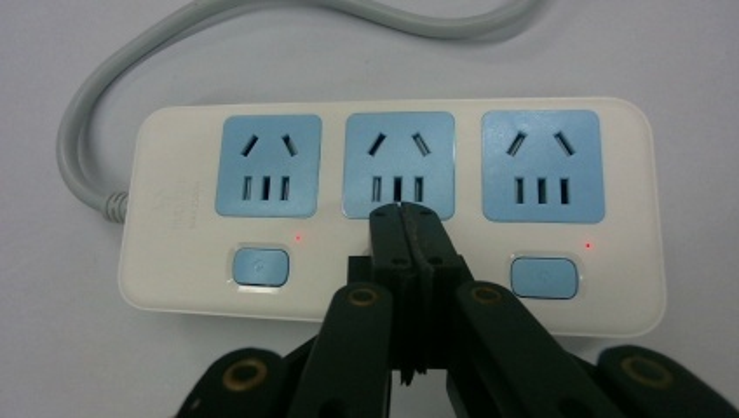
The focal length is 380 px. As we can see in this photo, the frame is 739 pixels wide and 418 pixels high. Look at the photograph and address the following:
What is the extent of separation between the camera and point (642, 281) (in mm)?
102

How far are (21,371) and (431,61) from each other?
0.208 metres

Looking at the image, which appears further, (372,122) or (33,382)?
(33,382)

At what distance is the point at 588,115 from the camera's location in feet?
0.366

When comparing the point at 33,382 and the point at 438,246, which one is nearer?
the point at 438,246

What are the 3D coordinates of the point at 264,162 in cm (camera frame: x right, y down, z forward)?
(-3.4, -1.5, 12.3)

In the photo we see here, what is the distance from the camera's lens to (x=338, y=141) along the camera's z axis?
0.120m

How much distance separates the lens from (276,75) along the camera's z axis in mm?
161

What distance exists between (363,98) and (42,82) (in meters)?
0.154

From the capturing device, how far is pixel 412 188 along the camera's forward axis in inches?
4.51

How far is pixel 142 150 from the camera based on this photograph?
130 millimetres

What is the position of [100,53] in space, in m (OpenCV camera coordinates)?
(-0.126, -0.073, 0.176)

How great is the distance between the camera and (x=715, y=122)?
5.32 inches

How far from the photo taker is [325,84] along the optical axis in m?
0.158

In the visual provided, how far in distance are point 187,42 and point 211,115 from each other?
6.7 cm

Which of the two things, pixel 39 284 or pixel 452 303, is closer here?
pixel 452 303

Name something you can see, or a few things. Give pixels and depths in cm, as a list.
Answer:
- strip (164, 209): 12.5 cm

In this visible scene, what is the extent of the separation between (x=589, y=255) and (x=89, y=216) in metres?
0.190
